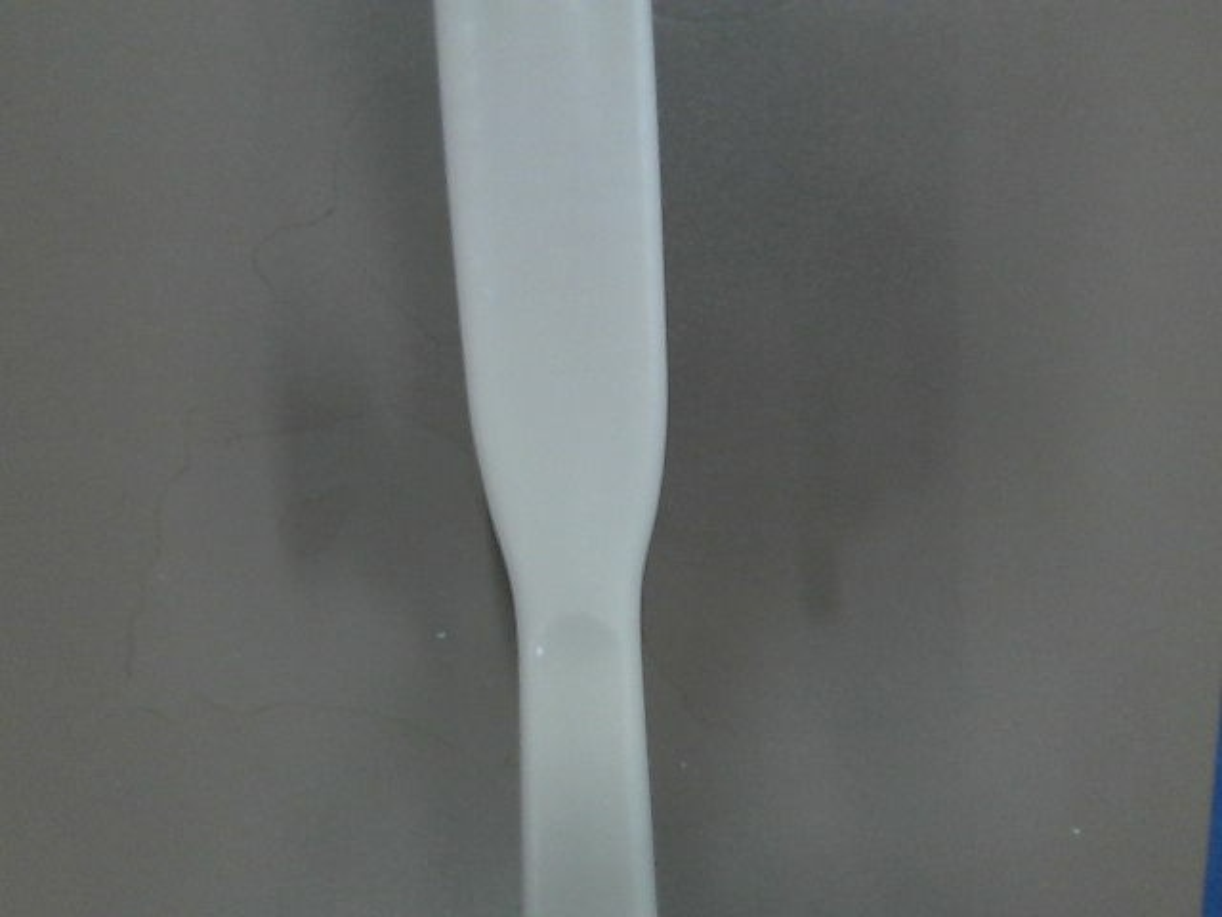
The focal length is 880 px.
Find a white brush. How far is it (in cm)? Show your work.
Location: (548, 115)
Edge pixels: (480, 462), (661, 452)
Span in the image = √((661 - 480)² + (462 - 452)²) = 181 px
Real span ≈ 3.6 cm
Distance = focal length · real span / span in the image = 880 · 3.6 / 181 = 17.5 cm
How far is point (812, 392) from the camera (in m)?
0.219
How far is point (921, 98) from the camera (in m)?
0.211
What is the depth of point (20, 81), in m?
0.210
